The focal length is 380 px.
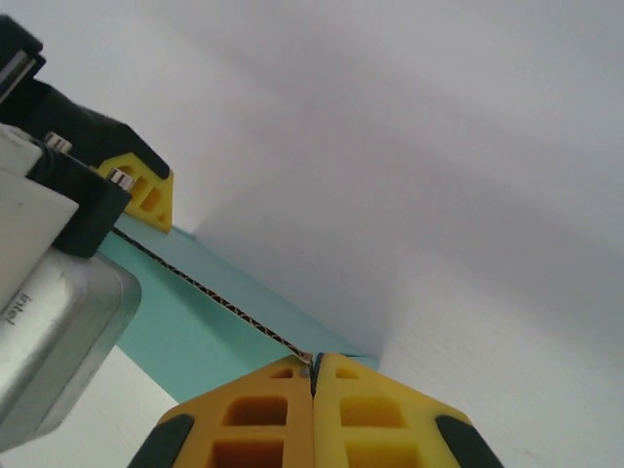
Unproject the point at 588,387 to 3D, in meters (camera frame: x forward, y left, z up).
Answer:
(0.181, -0.132, -0.074)

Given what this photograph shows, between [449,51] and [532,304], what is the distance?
0.160m

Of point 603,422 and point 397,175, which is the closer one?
point 603,422

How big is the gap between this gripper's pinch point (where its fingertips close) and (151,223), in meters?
0.113

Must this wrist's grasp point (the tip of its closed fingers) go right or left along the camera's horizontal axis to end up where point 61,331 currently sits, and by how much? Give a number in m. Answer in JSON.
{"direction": "left", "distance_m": 0.047}

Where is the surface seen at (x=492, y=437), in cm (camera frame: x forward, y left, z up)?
(18.8, -8.9, -10.2)

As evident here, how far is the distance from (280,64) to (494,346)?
0.231 meters

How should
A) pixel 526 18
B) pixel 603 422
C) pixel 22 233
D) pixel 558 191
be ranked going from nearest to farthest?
pixel 22 233
pixel 603 422
pixel 558 191
pixel 526 18

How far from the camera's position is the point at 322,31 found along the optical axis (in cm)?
27.1

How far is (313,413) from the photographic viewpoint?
65 mm

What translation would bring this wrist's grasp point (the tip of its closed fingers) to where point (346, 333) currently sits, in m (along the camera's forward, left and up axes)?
(0.127, -0.018, -0.023)

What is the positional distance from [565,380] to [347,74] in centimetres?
21.8

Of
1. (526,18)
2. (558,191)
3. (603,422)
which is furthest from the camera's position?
(526,18)

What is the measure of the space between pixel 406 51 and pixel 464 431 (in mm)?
244

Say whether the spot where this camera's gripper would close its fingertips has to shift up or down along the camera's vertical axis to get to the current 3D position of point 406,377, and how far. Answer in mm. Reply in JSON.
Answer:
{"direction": "down", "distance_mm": 43}

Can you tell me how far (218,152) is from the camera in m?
0.276

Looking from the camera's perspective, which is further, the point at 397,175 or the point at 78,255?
the point at 397,175

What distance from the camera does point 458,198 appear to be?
21.8cm

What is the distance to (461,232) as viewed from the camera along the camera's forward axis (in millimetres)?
213

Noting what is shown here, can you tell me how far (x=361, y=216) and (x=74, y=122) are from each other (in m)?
0.154

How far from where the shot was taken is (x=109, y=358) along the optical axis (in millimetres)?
267

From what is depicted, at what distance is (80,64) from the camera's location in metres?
0.344

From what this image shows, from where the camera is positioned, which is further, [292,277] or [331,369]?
[292,277]

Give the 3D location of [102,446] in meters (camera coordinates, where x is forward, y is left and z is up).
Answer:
(0.252, 0.141, -0.143)

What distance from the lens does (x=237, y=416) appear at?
7.1 centimetres

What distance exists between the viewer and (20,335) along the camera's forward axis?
0.067 m

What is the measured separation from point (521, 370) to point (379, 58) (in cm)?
20.4
